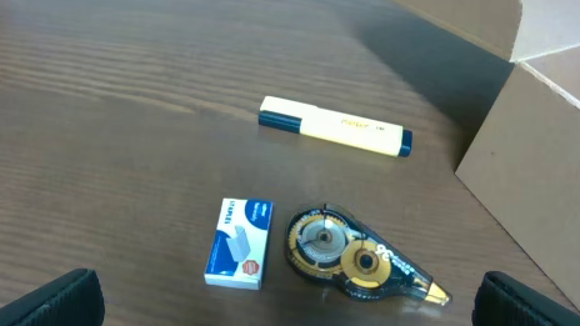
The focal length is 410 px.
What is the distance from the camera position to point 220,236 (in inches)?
9.21

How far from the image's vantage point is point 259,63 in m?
0.370

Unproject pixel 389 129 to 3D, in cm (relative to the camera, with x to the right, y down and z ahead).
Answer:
(7.4, -2.5, 30.4)

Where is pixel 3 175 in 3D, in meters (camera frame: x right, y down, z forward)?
(-0.192, 0.008, 0.267)

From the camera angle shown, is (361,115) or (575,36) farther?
(361,115)

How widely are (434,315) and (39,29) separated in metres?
0.415

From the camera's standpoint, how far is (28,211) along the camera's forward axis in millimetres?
251

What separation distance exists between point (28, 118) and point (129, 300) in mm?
178

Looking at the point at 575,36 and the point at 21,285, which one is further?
the point at 575,36

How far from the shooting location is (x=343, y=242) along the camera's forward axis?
240 millimetres

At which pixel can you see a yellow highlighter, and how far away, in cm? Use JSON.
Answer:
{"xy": [335, 126], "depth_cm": 30.5}

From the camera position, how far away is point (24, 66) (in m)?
0.343

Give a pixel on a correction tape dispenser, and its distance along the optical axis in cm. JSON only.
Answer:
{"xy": [358, 260], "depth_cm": 23.3}

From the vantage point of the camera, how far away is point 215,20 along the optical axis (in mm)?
413

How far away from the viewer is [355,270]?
23.0 centimetres

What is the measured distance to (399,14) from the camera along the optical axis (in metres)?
0.448

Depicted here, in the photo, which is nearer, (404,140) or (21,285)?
(21,285)

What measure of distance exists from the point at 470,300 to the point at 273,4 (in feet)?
1.151

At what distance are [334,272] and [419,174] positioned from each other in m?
0.109
